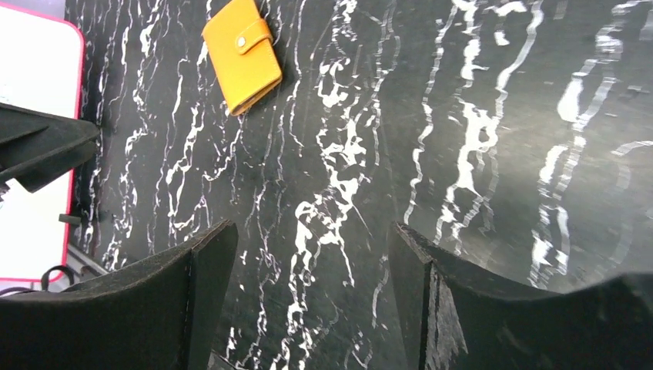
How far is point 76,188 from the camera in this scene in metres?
0.572

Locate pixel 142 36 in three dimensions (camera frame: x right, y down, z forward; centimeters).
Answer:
(-25.5, -21.0, 45.7)

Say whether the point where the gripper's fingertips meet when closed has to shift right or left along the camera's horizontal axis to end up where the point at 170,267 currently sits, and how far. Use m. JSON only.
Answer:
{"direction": "left", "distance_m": 0.035}

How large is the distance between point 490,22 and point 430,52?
45 millimetres

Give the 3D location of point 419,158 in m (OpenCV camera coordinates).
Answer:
(0.074, -0.024, 0.267)

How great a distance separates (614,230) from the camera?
0.206 m

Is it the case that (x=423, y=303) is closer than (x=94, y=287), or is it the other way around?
(x=94, y=287)

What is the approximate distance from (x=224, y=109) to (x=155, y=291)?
1.088 feet

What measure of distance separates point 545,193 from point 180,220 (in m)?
0.393

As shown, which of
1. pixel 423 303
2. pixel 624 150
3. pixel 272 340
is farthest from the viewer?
pixel 272 340

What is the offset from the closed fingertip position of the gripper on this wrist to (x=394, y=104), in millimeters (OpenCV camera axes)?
(64, -87, 127)

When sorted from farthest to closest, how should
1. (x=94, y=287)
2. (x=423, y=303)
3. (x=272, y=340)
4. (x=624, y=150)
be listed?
(x=272, y=340) > (x=624, y=150) > (x=423, y=303) > (x=94, y=287)

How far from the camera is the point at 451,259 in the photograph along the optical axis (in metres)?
0.095

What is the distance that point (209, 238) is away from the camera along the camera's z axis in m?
0.116

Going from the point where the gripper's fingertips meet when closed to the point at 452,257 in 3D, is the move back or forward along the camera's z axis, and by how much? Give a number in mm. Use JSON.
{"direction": "back", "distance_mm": 52}

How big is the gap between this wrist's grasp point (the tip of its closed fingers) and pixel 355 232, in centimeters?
15.5

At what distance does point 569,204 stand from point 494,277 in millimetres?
179

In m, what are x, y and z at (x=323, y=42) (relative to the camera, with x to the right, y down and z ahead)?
(-0.003, -0.135, 0.309)

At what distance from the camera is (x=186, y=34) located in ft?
1.345

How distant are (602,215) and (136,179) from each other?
0.521 meters

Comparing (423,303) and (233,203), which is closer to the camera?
(423,303)

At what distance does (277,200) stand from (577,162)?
25.1cm

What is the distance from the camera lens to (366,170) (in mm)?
291

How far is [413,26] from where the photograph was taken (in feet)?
0.873

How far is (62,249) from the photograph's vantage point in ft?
1.804

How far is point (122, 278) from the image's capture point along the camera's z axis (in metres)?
0.081

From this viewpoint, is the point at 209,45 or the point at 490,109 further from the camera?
the point at 209,45
